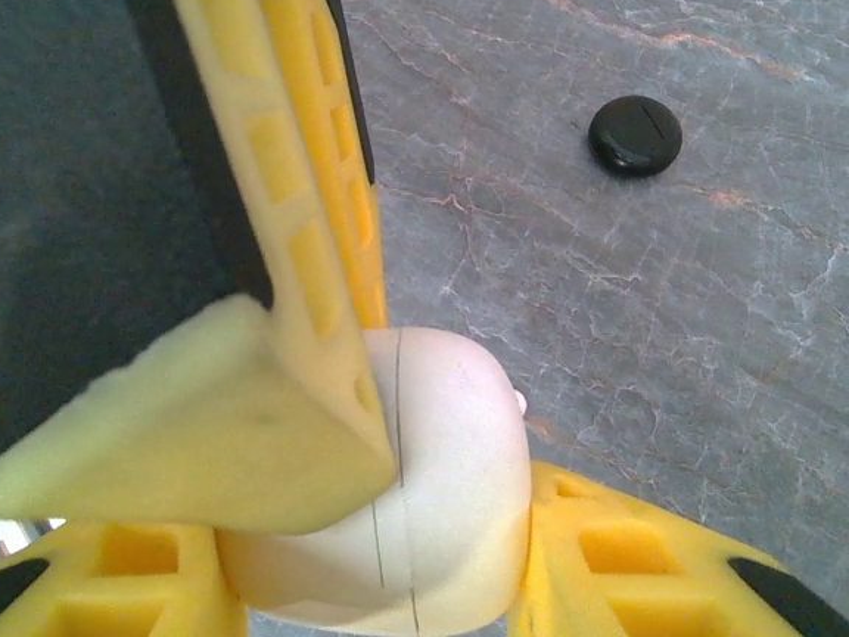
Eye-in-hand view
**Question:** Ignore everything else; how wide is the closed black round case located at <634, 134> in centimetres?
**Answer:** 4.9

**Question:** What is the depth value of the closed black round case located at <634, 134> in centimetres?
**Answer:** 31.2

